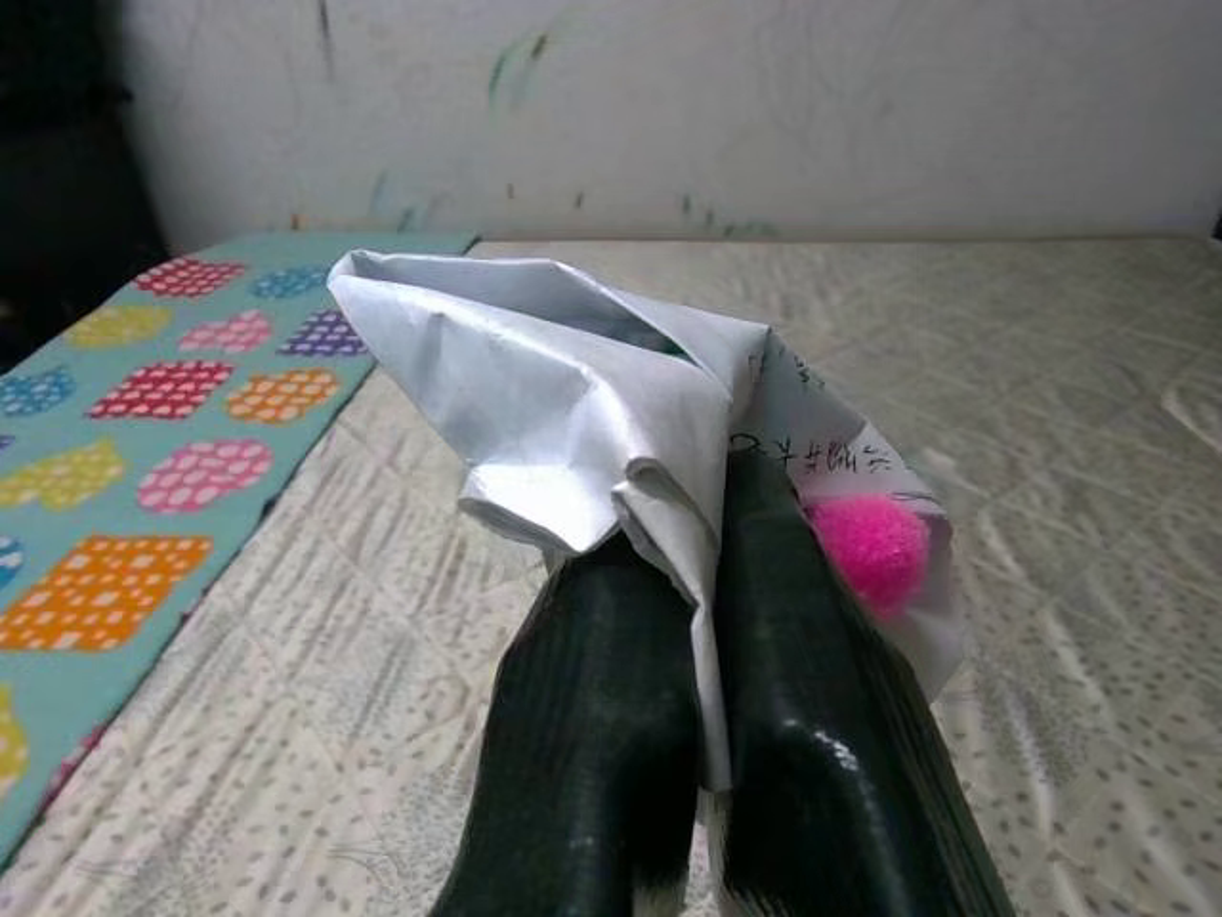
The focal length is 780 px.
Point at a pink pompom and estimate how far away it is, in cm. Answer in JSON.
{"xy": [871, 535], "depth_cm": 10.2}
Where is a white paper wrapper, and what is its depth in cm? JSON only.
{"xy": [592, 402], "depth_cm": 7.3}
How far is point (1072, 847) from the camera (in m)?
0.43
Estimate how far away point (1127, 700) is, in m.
0.51
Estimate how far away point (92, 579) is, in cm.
64.2
